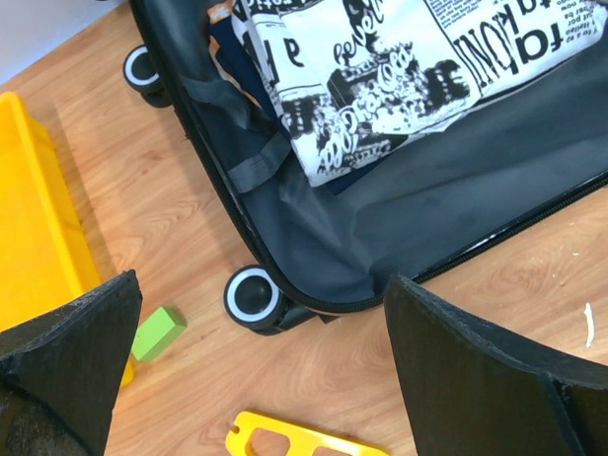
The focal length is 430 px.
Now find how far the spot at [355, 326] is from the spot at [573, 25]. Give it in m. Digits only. 0.274
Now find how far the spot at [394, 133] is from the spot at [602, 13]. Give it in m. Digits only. 0.166
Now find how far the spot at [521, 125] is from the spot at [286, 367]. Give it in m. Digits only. 0.291
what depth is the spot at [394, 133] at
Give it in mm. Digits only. 317
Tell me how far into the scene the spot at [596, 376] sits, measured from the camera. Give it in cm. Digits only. 7.1
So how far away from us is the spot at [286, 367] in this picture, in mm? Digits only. 378
